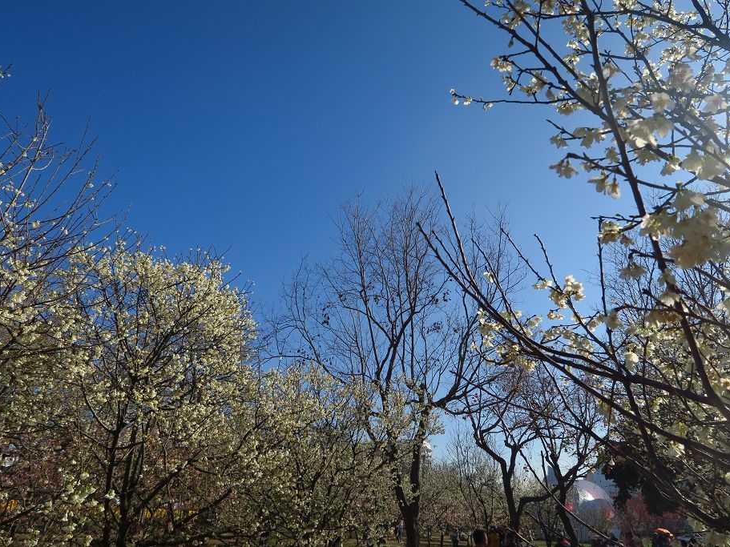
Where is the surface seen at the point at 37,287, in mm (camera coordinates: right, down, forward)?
(-3159, 132, 4634)

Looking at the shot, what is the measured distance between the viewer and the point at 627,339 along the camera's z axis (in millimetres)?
2507

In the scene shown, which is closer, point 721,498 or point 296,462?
point 721,498

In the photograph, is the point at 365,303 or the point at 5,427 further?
the point at 365,303

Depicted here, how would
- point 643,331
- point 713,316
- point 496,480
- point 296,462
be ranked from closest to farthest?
point 713,316
point 643,331
point 296,462
point 496,480

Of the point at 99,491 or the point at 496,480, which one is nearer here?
the point at 99,491

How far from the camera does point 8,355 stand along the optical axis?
4693mm

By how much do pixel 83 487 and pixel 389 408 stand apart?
5849mm

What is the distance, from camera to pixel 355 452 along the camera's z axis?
849cm

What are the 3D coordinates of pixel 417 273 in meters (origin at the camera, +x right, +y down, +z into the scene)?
(1.28, 0.00, 11.91)

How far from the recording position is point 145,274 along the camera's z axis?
6.54 meters

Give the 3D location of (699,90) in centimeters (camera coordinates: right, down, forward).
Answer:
(160, -88, 236)

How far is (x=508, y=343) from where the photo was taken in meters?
2.14

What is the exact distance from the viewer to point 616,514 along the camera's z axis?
33.9 meters

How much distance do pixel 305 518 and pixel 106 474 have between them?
3.13 m

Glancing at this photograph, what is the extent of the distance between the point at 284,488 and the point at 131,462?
94.5 inches

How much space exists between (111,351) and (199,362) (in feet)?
3.67

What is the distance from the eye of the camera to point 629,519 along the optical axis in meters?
26.9

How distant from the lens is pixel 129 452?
5.90 meters

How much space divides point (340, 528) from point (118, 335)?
4.66m

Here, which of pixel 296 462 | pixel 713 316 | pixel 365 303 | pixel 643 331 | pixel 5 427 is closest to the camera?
pixel 713 316

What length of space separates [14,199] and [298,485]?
6127 millimetres

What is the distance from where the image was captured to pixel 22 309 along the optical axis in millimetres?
4338
